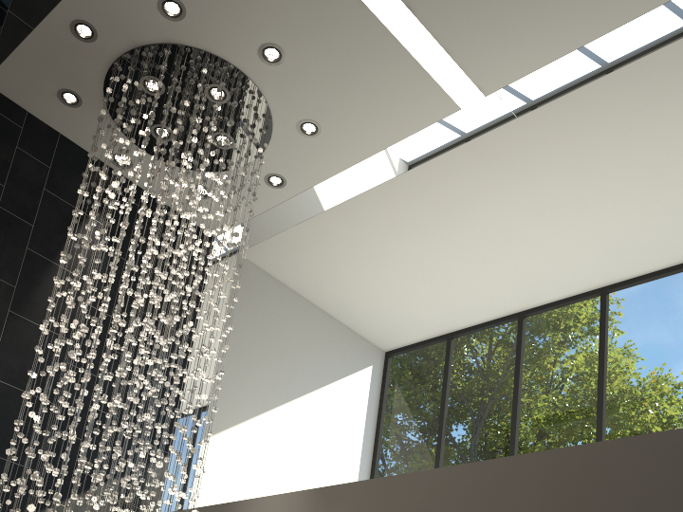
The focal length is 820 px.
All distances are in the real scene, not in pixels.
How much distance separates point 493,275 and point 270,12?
333 centimetres

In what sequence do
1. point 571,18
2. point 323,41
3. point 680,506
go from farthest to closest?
1. point 323,41
2. point 571,18
3. point 680,506

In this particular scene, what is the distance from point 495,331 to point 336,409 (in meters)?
1.84

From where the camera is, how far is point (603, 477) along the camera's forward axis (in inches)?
173

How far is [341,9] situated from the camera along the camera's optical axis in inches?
231

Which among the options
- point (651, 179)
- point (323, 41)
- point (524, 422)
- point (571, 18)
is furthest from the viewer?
point (524, 422)

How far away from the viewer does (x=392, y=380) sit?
30.5ft

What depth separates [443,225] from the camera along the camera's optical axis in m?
7.54

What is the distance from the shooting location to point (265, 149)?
7008 millimetres

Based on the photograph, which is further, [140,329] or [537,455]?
[140,329]

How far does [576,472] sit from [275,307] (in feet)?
14.6

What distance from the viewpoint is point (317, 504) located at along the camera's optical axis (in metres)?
5.77

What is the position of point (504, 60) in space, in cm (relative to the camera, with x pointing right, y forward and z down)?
(107, 603, -124)

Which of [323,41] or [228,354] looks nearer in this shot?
[323,41]

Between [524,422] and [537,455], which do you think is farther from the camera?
[524,422]

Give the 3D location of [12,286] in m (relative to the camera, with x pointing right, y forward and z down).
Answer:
(-2.51, 6.33, 0.22)

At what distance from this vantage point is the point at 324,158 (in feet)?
23.0

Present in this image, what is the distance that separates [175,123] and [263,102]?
2.56ft

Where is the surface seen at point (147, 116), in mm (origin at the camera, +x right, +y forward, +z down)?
(-1397, 6306, -965)

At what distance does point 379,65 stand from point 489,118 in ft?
2.97

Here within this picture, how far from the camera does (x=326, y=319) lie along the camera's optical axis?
354 inches

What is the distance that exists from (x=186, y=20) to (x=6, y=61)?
1530 millimetres

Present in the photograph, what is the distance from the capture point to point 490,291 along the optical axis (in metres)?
8.29
